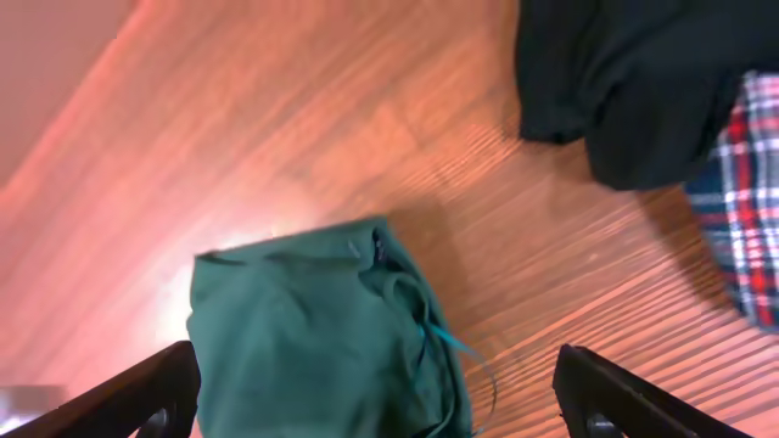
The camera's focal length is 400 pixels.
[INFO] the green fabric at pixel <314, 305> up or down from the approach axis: down
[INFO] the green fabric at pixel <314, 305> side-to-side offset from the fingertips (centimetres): 6 left
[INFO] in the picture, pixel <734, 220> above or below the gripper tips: above
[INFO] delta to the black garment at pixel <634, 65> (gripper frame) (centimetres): 12 right, 6 up, 13 forward
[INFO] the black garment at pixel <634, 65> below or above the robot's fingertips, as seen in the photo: above
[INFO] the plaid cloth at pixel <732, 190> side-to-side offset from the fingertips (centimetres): 19 right
